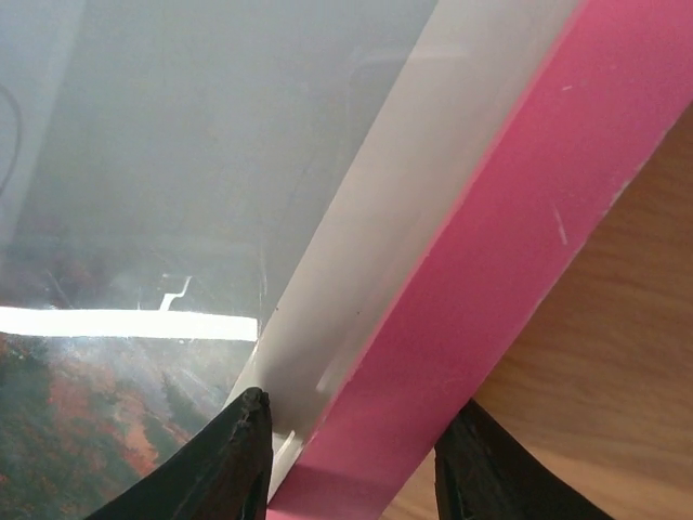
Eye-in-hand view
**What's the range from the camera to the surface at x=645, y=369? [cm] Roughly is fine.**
Close to 9 cm.

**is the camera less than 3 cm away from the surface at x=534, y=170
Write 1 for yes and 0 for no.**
0

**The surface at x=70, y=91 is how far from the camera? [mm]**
I'd say 94 mm.

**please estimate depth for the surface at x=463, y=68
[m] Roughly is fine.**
Roughly 0.08 m from the viewpoint.

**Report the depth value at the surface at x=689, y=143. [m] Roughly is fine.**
Roughly 0.08 m.

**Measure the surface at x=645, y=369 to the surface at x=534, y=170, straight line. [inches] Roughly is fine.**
Just about 2 in.

